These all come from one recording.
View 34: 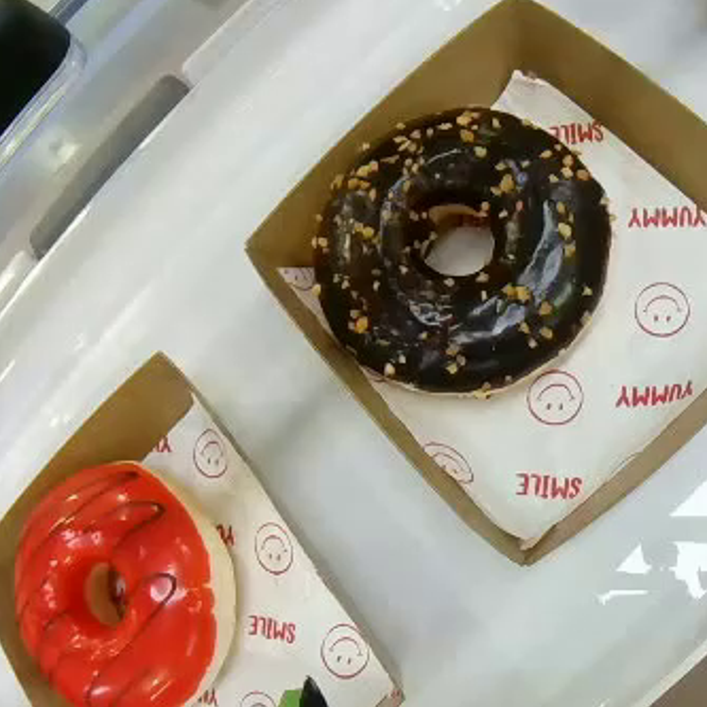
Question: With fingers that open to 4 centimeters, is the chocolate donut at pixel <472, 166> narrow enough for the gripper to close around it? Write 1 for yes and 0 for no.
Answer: 0

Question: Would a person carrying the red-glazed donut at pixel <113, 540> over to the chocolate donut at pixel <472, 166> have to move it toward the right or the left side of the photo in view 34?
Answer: right

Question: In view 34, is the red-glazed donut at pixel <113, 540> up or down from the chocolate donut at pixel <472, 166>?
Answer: down

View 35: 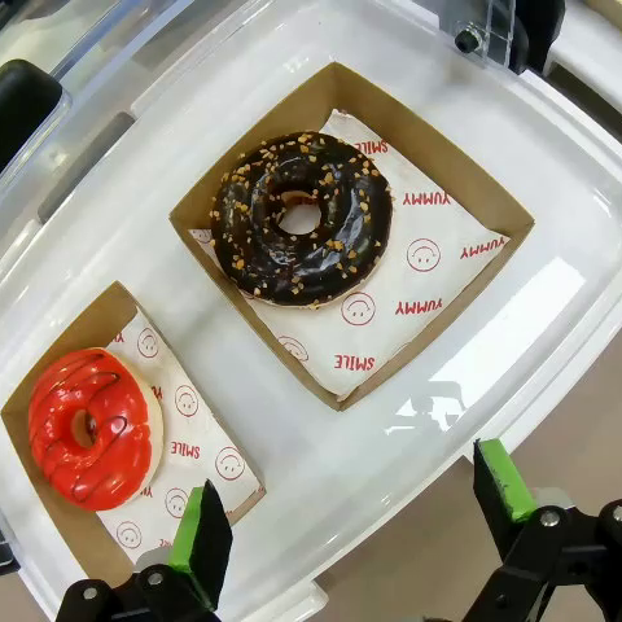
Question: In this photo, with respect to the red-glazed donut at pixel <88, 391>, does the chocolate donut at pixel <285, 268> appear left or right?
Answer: right

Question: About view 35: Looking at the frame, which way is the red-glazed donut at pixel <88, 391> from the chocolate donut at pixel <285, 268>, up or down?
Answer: down

